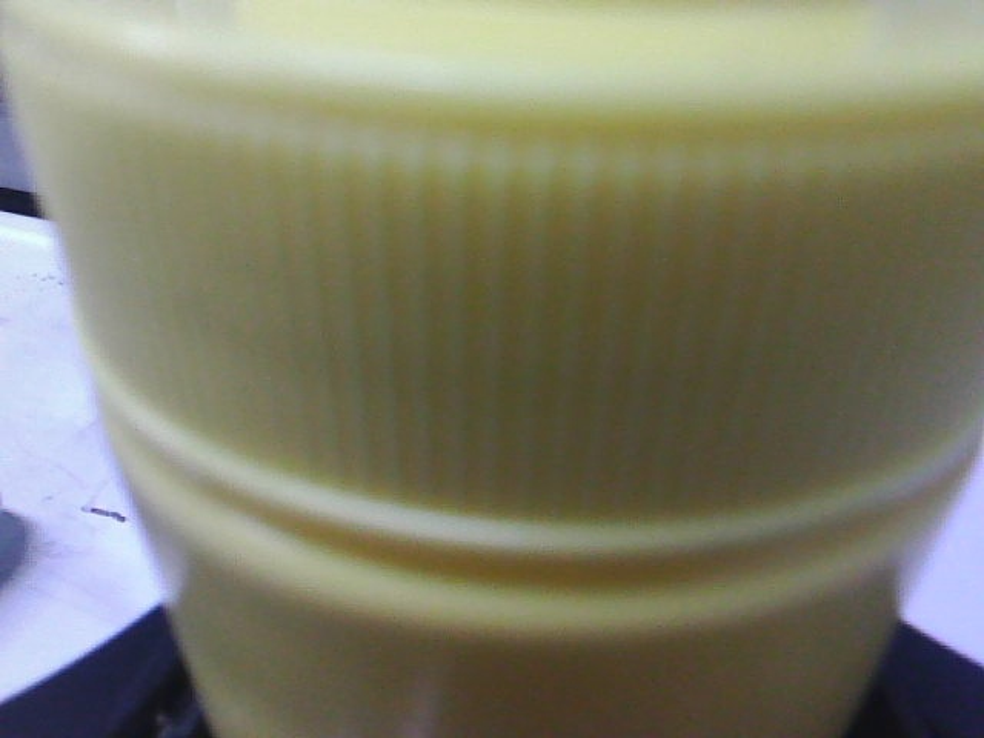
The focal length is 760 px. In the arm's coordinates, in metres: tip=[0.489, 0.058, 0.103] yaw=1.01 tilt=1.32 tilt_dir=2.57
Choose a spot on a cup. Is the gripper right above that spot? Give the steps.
Cup: pixel (534, 349)
Where the gripper would land: (506, 558)
Gap right in the image ~ 0.000 m
Gap up in the image ~ -0.021 m (as if seen from straight overhead; perspective puts the point's pixel above the landing spot)
Image right, in the arm's axes = (cos(yaw), sin(yaw)) = (cos(1.01), sin(1.01)) = (0.532, 0.847)
Image up, in the arm's axes = (-sin(yaw), cos(yaw)) = (-0.847, 0.532)
Move = gap right * image right + gap up * image up = 0.000 * (0.532, 0.847) + (-0.021) * (-0.847, 0.532) = (0.018, -0.011) m
Target = tip + move = (0.489, 0.058) + (0.018, -0.011) = (0.507, 0.047) m
Distance to move = sqrt(0.018**2 + (-0.011)**2) = 0.021 m
Lined up (within 0.02 m)? 0.021 >= 0.02, so no
